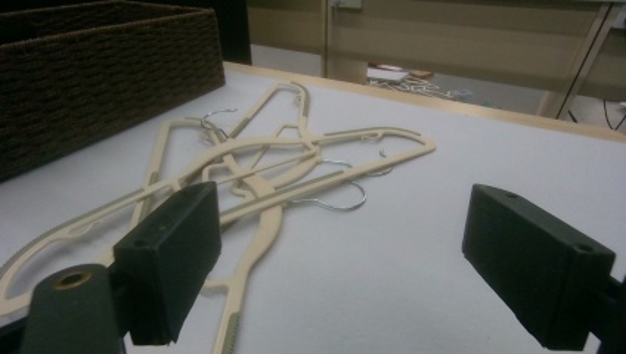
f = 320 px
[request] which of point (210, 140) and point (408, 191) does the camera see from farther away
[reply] point (210, 140)
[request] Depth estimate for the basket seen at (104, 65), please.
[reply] 380 millimeters
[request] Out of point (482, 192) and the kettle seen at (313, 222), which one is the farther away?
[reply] no kettle in view
